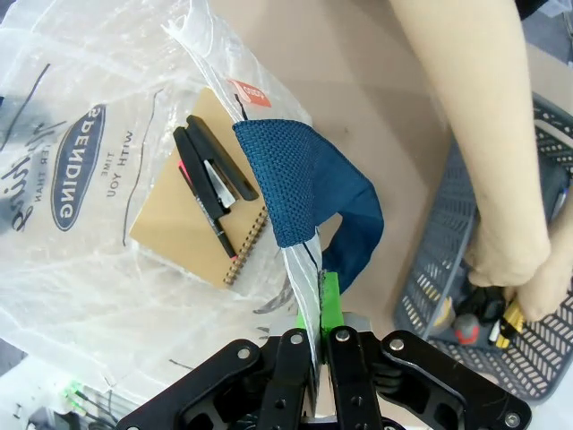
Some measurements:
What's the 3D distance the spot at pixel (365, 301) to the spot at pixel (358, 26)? 35.4 centimetres.
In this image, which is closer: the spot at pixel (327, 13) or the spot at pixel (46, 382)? The spot at pixel (327, 13).
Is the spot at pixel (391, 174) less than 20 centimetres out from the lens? No.
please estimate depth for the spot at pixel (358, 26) 36.3 centimetres.
